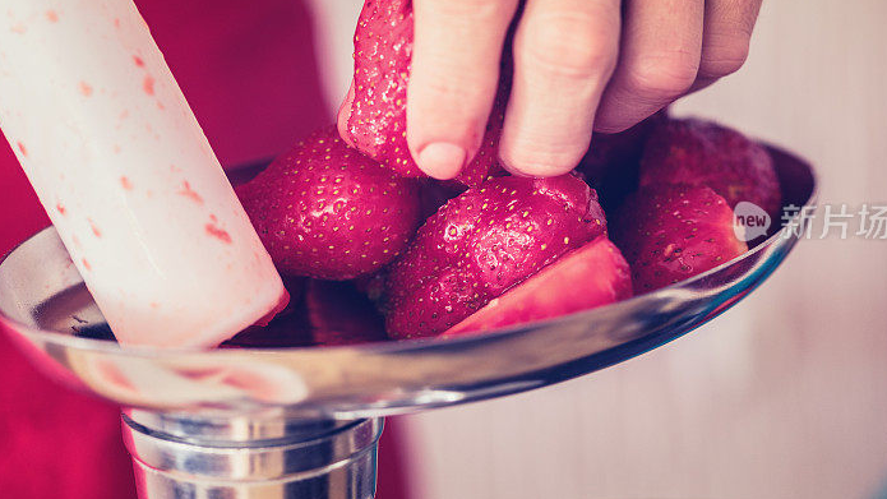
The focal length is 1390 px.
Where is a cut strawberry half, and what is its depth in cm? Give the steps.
Pixel: (557, 290)
Opposite edges: (444, 335), (626, 263)
Apparent size = √((626 − 444)² + (335 − 263)²) = 196 px
Physical size ≈ 3.4 cm
Depth = focal length × physical size ÷ apparent size = 1390 × 3.4 ÷ 196 = 24.1 cm
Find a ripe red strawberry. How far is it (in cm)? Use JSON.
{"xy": [393, 78], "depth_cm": 25.6}
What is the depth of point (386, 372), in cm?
20.6
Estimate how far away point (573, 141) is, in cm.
25.0
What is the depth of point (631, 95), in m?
0.264
